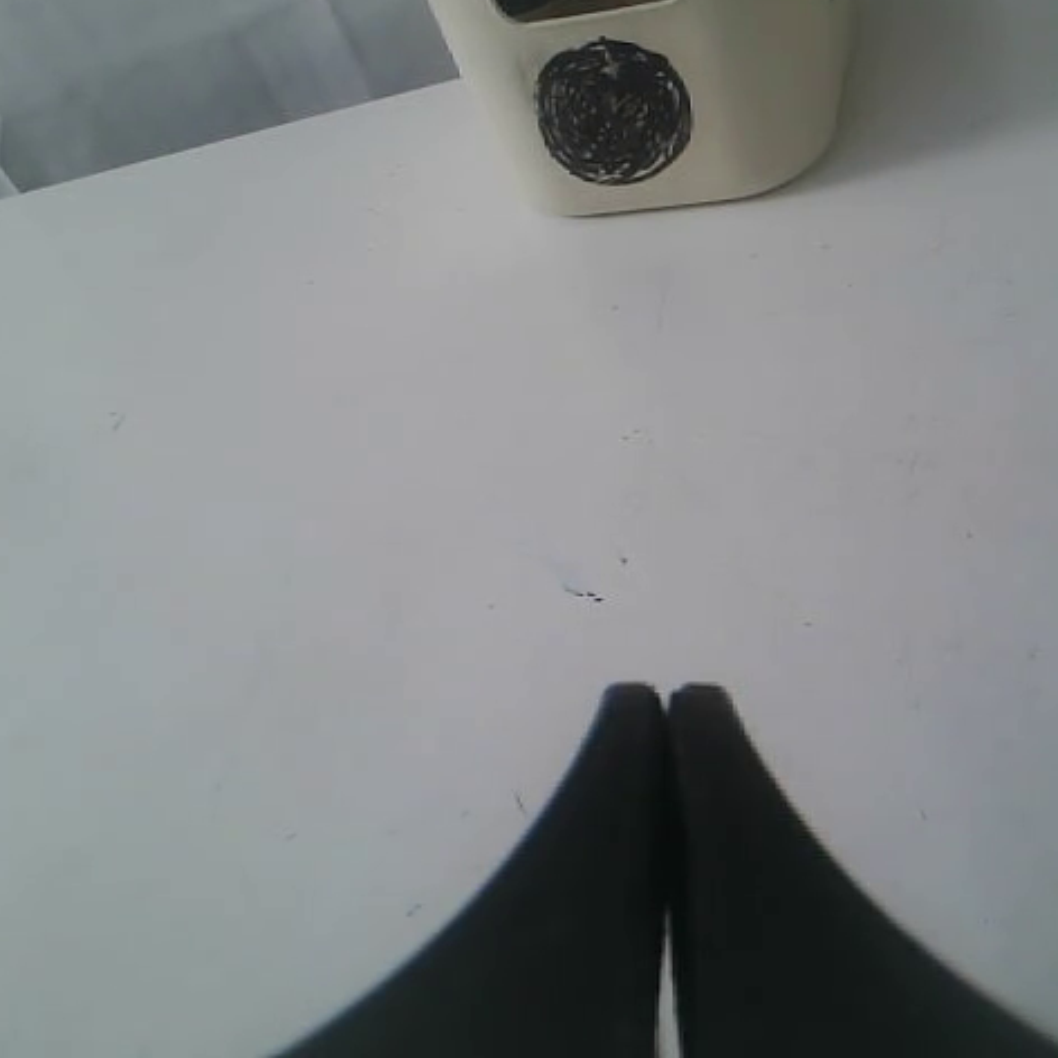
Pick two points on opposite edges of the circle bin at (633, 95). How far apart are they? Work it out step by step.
Real span ~ 15.3 cm
Edge pixels: (480, 98), (839, 98)
Span in the image = 839 - 480 = 359 px
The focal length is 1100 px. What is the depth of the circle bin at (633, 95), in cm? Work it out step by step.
Depth = focal length * real span / span in the image = 1100 * 15.3 / 359 = 46.9 cm
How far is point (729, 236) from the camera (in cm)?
46.7
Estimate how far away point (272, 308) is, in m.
0.517
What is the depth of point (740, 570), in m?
0.319
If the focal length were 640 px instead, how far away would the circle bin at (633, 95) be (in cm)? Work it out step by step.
Depth = focal length * real span / span in the image = 640 * 15.3 / 359 = 27.3 cm
